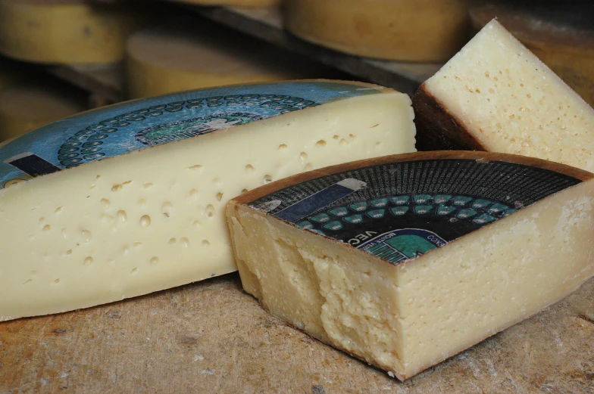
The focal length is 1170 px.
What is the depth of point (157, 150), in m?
1.272
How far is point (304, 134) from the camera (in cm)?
132.9
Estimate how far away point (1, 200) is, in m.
1.229
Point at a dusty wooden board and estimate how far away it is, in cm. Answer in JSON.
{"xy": [329, 57], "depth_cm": 166.1}
